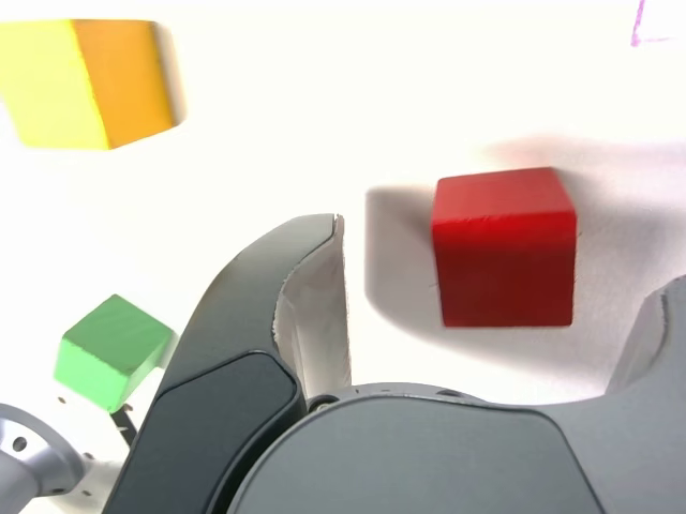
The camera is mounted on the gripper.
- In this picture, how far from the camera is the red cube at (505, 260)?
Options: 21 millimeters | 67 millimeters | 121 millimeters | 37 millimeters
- 121 millimeters
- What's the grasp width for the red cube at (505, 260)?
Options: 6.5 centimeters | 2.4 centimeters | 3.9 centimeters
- 3.9 centimeters
